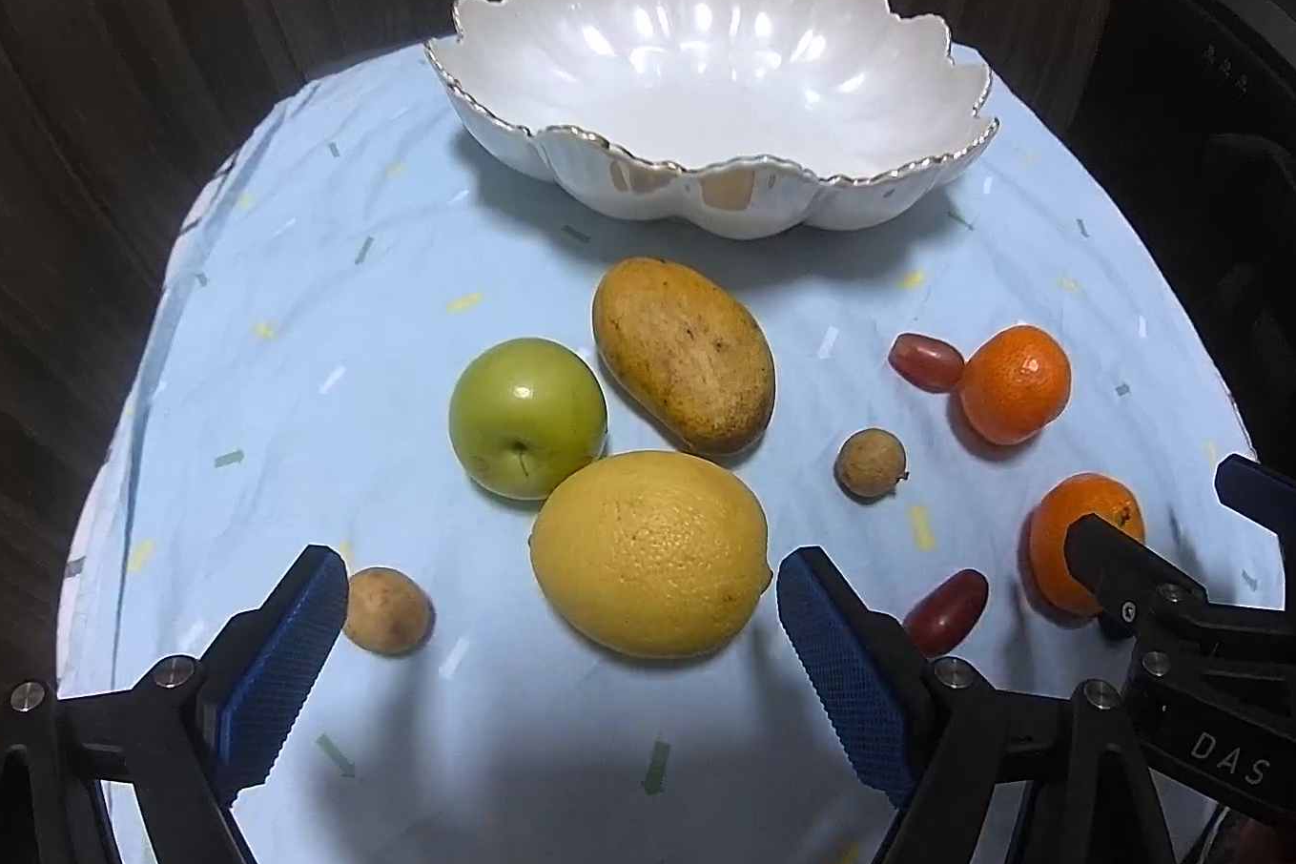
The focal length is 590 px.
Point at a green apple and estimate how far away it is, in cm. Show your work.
Location: (526, 431)
Opposite edges: (462, 466), (589, 367)
Apparent size = sqrt((589 - 462)**2 + (466 - 367)**2) = 161 px
True size ~ 4.6 cm
Distance from the camera = focal length * true size / apparent size = 590 * 4.6 / 161 = 16.9 cm
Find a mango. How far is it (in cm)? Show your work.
Location: (684, 354)
Opposite edges: (602, 276), (767, 425)
Apparent size = sqrt((767 - 602)**2 + (425 - 276)**2) = 222 px
True size ~ 7.2 cm
Distance from the camera = focal length * true size / apparent size = 590 * 7.2 / 222 = 19.1 cm
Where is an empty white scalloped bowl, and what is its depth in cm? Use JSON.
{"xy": [712, 67], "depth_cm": 31.7}
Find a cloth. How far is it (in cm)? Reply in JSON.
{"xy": [377, 336], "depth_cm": 22.7}
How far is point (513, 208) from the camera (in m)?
0.26
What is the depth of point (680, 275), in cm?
18.9
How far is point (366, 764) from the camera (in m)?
0.14
